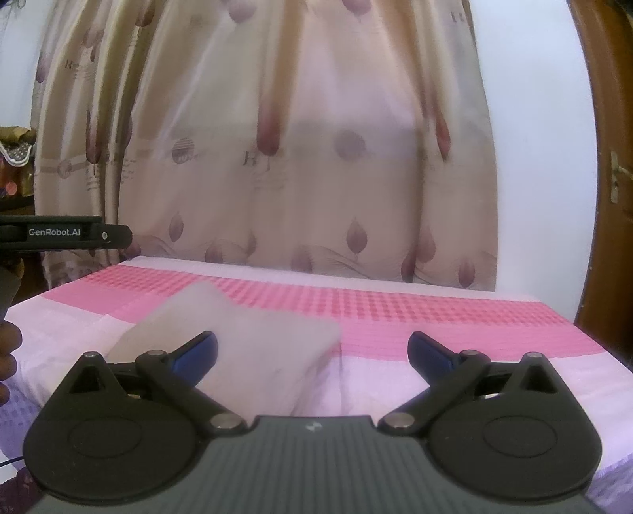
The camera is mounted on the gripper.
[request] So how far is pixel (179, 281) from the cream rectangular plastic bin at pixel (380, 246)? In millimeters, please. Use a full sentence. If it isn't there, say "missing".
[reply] missing
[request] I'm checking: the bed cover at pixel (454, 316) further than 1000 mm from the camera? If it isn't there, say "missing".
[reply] No
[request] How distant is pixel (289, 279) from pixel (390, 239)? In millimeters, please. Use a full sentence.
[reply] The vector from pixel (390, 239) to pixel (289, 279) has a length of 273 mm.
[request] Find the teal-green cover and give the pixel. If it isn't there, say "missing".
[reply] missing
